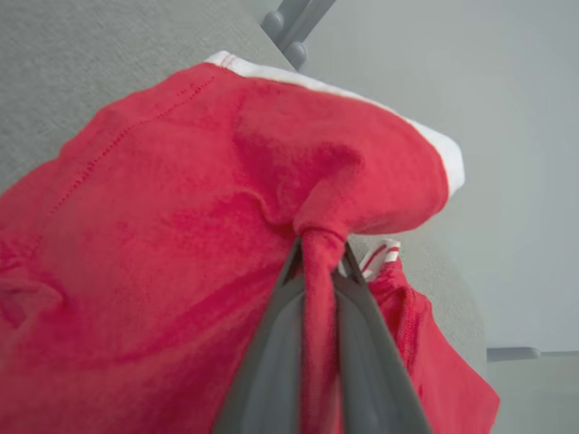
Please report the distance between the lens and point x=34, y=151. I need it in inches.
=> 5.8
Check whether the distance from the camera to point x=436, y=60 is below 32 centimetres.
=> No
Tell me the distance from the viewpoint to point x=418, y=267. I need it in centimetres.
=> 32.8
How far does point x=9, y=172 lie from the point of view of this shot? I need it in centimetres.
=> 13.9
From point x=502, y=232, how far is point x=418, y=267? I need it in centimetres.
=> 40.7
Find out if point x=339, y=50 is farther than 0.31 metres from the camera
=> Yes
